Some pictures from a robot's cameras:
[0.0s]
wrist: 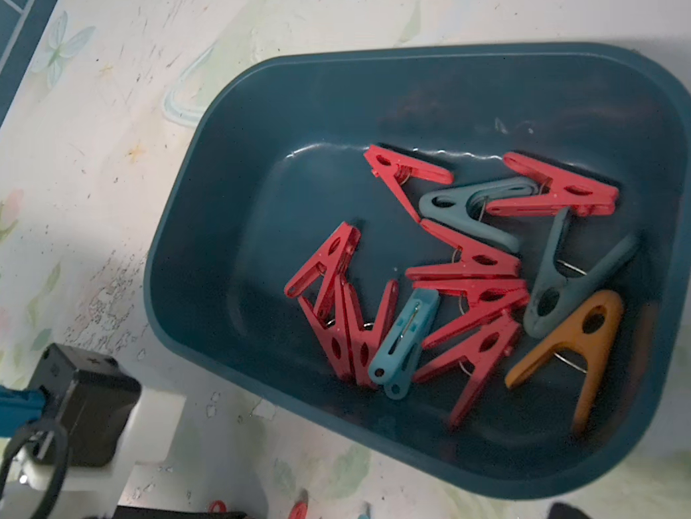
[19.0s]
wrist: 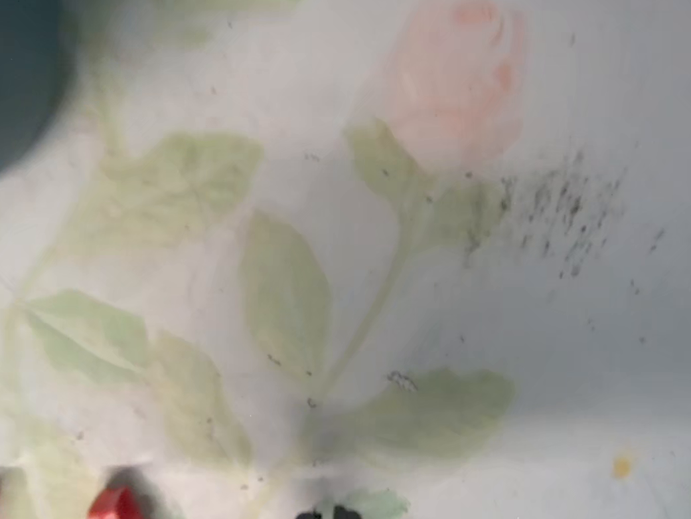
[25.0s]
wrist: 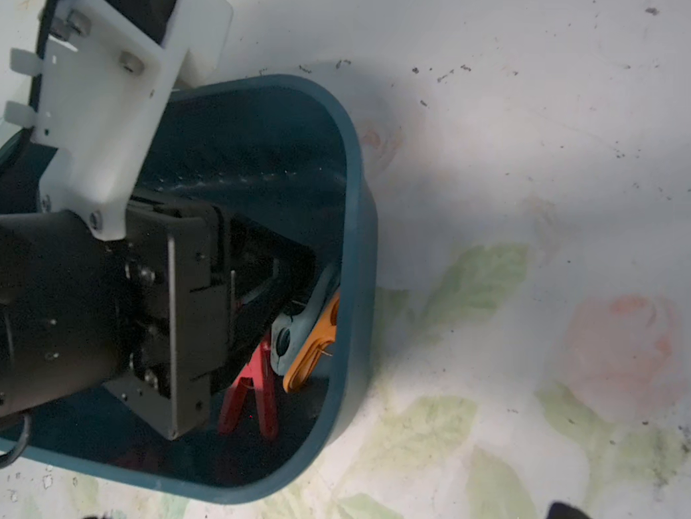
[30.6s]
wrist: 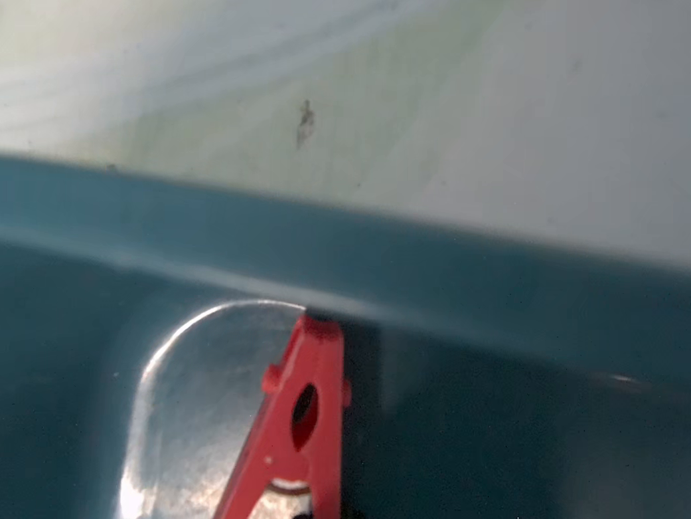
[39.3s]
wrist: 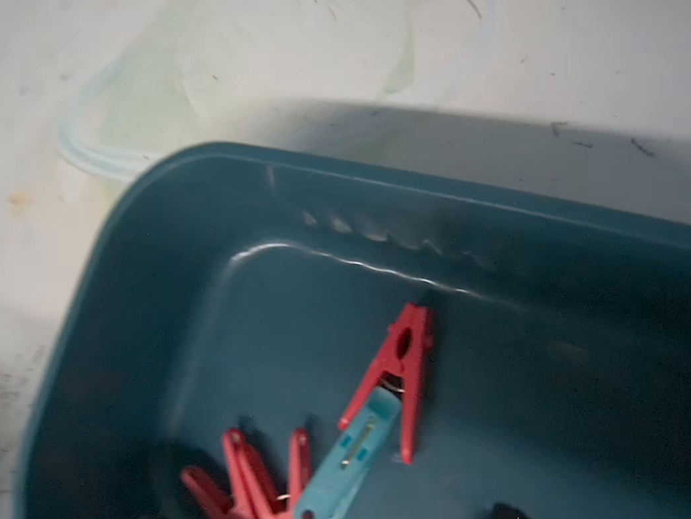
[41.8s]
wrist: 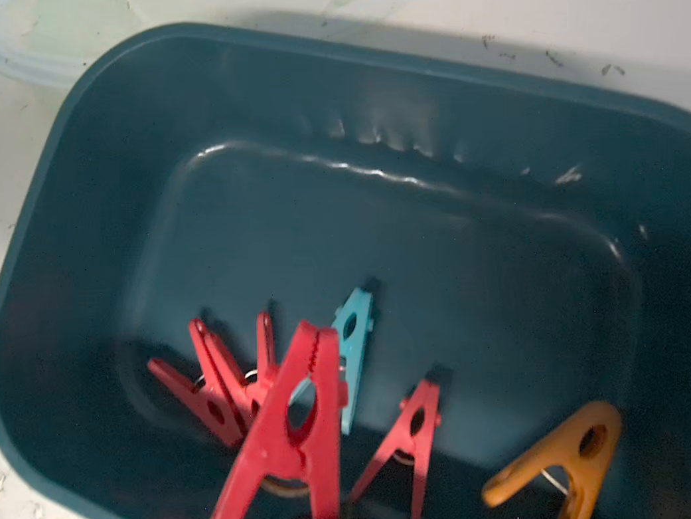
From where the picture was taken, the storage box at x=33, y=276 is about 16.7 centimeters away.
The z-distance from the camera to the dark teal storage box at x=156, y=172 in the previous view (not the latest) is 16.6 centimeters.
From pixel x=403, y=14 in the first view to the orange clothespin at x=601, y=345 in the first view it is 24.2 centimeters.
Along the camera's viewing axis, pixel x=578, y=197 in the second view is 14.7 centimeters out.
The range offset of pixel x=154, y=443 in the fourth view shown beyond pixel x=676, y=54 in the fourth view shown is 2.0 centimeters.
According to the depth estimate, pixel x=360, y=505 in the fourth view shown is 9.4 centimeters from the camera.
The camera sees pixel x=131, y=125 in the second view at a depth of 12.3 centimeters.
